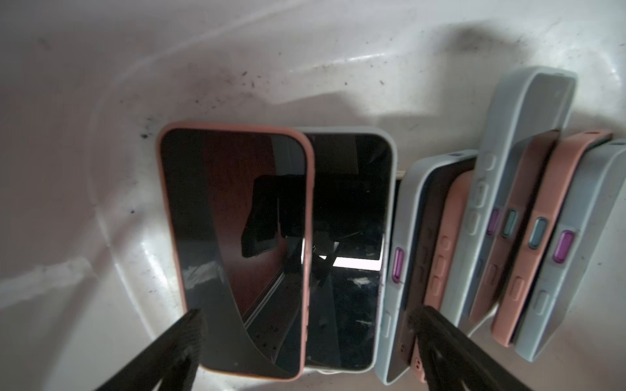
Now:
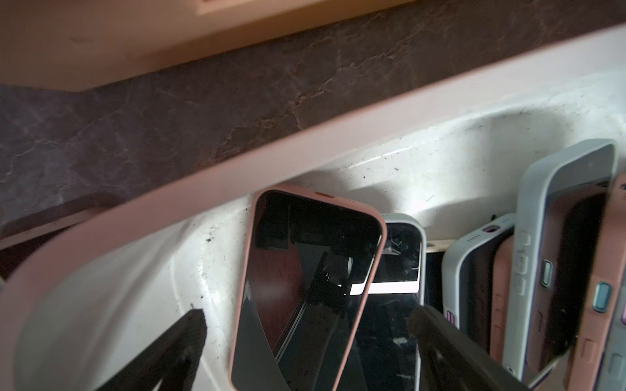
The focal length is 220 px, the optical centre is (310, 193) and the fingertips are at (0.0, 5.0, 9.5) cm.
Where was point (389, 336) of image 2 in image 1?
[350, 276]
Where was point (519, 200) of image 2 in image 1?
[490, 114]
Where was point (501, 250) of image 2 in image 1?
[456, 184]
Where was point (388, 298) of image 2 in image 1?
[351, 230]
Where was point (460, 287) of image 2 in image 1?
[415, 220]
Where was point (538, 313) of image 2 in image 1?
[494, 266]
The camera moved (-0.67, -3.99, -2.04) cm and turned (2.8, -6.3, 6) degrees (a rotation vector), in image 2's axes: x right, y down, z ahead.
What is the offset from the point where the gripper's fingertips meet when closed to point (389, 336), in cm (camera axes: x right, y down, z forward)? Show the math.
In image 1: (350, 276)
Lens distortion: small
With the camera's turn undone = (350, 276) rotated by (-2.8, 6.3, -6) degrees = (386, 285)
Shift in y = 285 − 336 = -51 px
Pixels from centre = 285 − 193 = 92 px
Depth = (focal length × move down − pixels from centre × move ahead) / shift = (220 × (-3.99) − 92 × (-2.04)) / (-51) = (-877.8 − (-187.68)) / (-51) = -690.12 / (-51) = 13.5 cm
Right of the camera ≈ 4.9 cm
Down from the camera ≈ 8.2 cm
Offset = (right, down, depth) − fingertips = (4.9, 8.2, 13.5) − (0.0, 5.0, 9.5) = (4.9, 3.2, 4.0) cm
Between the fingers? no
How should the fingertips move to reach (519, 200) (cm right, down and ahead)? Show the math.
In image 1: (490, 114)
Lens distortion: small
With the camera's turn undone = (490, 114) rotated by (-2.8, 6.3, -6) degrees = (520, 98)
Shift in y = 98 − 200 = -102 px
Pixels from centre = 98 − 193 = -95 px
Depth = (focal length × move down − pixels from centre × move ahead) / shift = (220 × (-3.99) − (-95) × (-2.04)) / (-102) = (-877.8 − 193.8) / (-102) = -1071.6 / (-102) = 10.5 cm
Right of the camera = (x − centre x) × depth / focal length = (519 − 310) × 10.5 / 220 = 10.0 cm
Down from the camera = (y − centre y) × depth / focal length = (200 − 193) × 10.5 / 220 = 0.3 cm
Offset = (right, down, depth) − fingertips = (10.0, 0.3, 10.5) − (0.0, 5.0, 9.5) = (10.0, -4.7, 1.0) cm
Between the fingers? no
